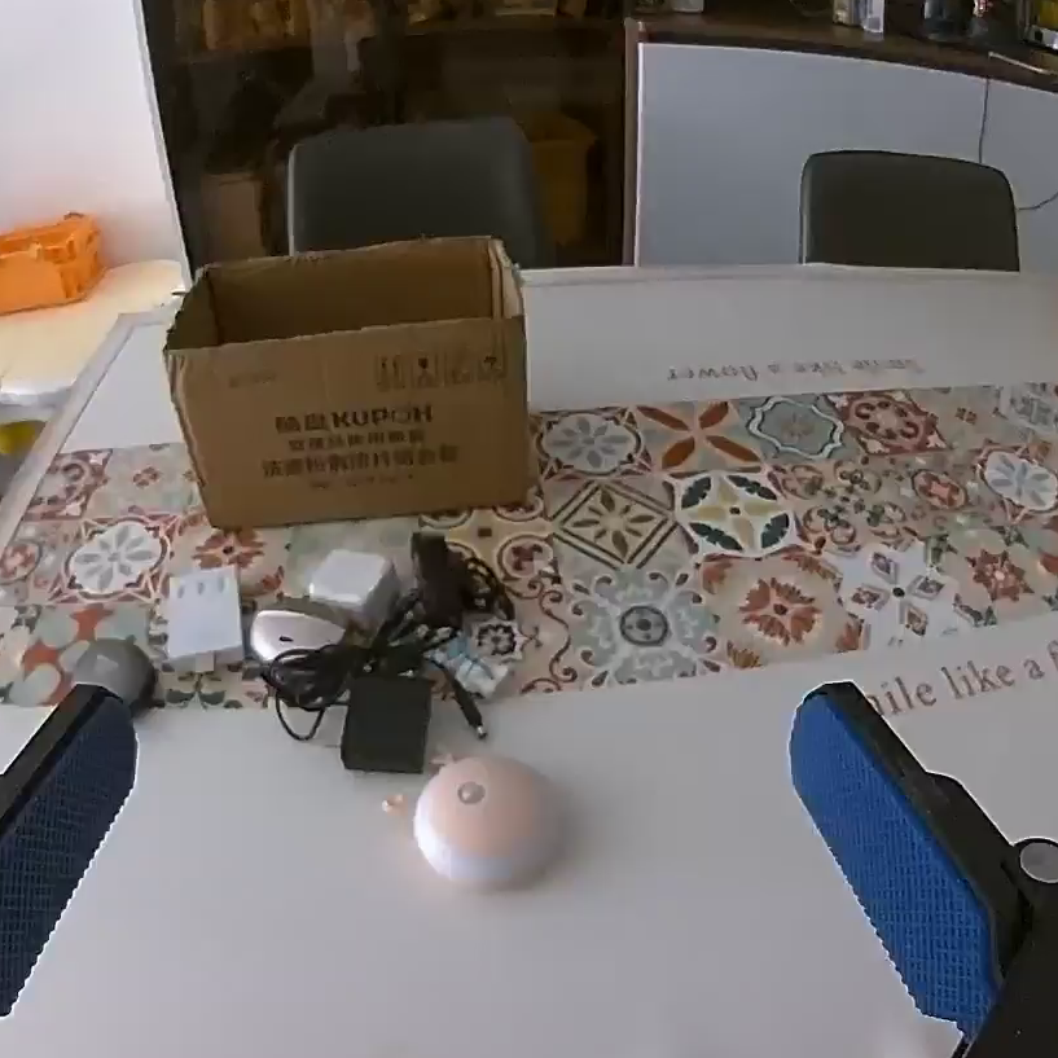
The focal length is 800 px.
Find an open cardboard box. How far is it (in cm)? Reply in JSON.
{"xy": [358, 387], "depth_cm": 49.6}
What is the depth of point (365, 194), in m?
1.133
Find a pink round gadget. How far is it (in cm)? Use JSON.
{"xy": [487, 819], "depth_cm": 34.3}
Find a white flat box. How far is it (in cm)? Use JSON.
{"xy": [203, 615], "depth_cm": 47.9}
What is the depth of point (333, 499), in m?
0.551
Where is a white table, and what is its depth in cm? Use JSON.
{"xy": [579, 1022], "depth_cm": 28.6}
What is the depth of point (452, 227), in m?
1.160
